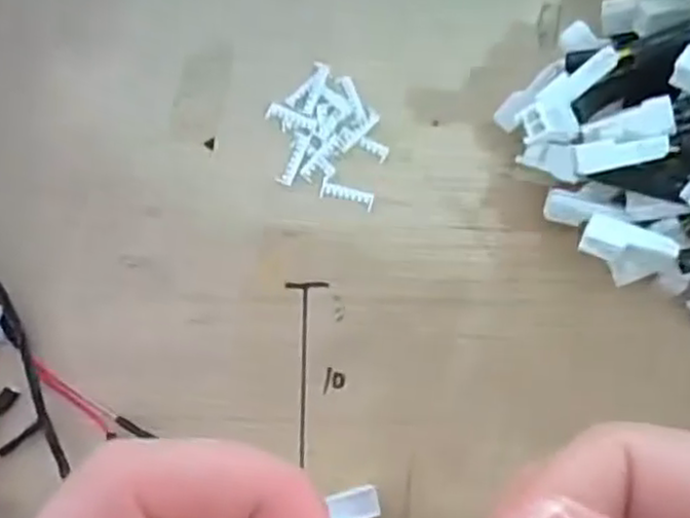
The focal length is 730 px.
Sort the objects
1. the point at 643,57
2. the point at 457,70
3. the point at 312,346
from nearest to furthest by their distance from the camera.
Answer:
the point at 643,57 < the point at 312,346 < the point at 457,70

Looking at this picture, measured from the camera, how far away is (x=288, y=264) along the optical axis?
27.7 cm

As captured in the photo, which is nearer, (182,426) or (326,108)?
(182,426)

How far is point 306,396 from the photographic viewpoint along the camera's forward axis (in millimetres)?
262

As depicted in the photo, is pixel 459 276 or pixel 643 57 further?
pixel 459 276

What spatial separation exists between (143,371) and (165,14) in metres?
0.15

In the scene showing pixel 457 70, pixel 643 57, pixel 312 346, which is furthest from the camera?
pixel 457 70

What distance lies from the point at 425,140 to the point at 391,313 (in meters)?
0.07

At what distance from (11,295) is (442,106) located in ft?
0.59

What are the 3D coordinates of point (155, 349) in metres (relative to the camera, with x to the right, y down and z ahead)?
(-0.070, 0.034, 0.267)

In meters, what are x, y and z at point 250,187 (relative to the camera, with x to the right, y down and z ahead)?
(-0.037, -0.027, 0.285)

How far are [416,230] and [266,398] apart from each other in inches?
3.31

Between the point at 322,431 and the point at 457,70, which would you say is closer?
the point at 322,431

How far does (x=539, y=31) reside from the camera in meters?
0.30

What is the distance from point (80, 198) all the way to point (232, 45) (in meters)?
0.09

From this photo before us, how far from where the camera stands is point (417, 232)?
0.908 feet

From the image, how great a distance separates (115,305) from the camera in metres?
0.27

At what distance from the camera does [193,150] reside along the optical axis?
28.9cm

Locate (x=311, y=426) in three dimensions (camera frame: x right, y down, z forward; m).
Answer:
(-0.012, 0.061, 0.260)

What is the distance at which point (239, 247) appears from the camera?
0.913 ft

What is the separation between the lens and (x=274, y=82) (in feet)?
0.97

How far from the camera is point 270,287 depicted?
275 mm
